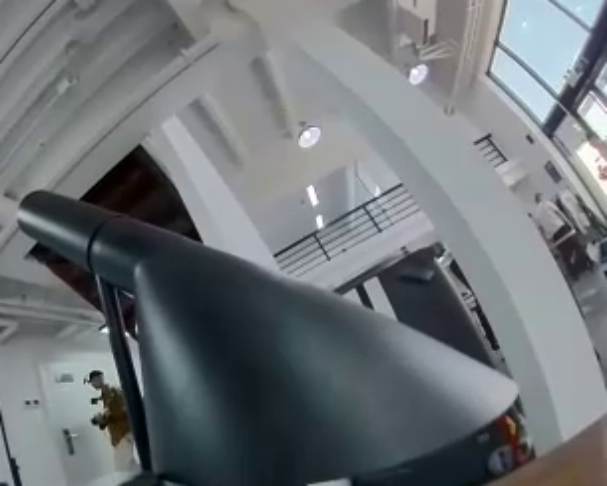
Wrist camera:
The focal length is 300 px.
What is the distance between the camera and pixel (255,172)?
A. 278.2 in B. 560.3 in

A

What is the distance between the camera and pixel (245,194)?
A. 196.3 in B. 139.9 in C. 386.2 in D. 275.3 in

D

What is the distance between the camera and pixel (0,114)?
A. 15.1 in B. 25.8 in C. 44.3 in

C

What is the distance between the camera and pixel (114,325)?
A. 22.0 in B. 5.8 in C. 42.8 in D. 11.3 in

B

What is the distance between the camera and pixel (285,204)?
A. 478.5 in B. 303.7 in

B

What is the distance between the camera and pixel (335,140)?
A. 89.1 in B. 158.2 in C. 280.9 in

C

